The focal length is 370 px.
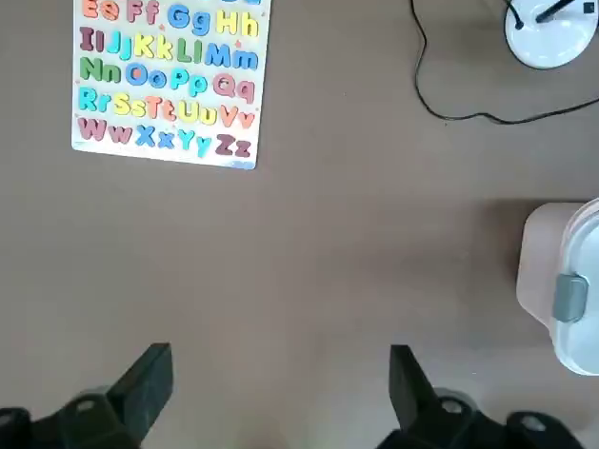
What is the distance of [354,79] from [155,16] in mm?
322

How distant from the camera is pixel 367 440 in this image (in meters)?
0.696

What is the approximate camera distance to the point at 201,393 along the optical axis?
67.6 cm

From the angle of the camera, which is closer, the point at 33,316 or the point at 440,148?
the point at 440,148

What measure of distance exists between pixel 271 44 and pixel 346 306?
0.451m

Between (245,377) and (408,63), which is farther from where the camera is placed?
(245,377)

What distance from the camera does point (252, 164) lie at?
606 millimetres

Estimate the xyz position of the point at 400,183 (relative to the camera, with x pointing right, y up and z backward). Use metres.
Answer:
(0.168, 0.069, -0.616)

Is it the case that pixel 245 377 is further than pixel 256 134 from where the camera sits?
Yes

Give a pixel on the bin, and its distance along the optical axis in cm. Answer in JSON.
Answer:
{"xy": [543, 272], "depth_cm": 54.3}

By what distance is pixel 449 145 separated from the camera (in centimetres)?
60.7

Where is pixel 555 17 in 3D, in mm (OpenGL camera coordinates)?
(395, 320, -568)

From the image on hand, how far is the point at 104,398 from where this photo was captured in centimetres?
10.2

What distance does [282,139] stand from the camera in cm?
60.3

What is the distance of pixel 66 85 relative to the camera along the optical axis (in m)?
0.586

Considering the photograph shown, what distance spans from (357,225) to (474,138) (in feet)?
0.786

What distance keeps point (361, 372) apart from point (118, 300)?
0.454 meters

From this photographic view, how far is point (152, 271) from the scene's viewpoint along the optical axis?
63.7cm
